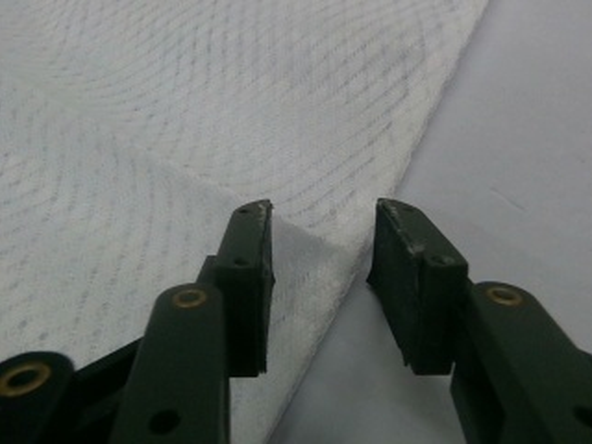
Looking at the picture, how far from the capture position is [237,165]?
12.0 cm

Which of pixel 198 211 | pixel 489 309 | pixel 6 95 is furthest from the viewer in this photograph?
pixel 6 95

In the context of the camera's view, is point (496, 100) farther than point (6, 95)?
No

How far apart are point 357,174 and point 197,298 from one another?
71mm

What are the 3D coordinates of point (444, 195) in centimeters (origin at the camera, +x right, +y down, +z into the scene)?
(4.4, -0.8, 11.8)

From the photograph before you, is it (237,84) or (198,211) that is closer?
(198,211)

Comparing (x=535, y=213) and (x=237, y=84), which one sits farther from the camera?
(x=237, y=84)

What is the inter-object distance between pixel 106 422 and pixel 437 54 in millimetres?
140

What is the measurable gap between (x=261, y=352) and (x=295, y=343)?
0.110ft

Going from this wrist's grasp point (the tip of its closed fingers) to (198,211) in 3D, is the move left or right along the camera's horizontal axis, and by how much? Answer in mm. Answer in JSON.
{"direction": "left", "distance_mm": 37}

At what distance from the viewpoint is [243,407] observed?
105 mm

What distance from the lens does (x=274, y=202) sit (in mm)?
109

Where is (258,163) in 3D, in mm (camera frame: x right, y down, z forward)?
(-11, -17, 120)

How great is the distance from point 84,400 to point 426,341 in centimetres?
5.7

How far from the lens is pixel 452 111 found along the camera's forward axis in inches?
5.06

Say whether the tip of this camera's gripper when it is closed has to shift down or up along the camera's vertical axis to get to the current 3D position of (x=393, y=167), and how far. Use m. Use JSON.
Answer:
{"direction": "up", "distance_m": 0.023}

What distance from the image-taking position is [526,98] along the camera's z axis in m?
0.126

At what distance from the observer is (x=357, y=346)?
105 millimetres

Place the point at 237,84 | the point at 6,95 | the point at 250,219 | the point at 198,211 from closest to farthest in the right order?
the point at 250,219
the point at 198,211
the point at 237,84
the point at 6,95

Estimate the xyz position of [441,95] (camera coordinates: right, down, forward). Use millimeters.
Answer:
(48, -42, 131)

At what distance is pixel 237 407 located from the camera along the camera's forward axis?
10.3 cm

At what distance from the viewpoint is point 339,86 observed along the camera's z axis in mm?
139

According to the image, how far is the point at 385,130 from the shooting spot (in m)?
0.129

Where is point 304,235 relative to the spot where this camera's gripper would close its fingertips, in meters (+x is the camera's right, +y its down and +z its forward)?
(-0.008, -0.003, -0.012)

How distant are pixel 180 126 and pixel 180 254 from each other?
5.1 centimetres

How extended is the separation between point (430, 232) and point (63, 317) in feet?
0.302

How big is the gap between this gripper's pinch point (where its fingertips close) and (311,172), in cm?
2.1
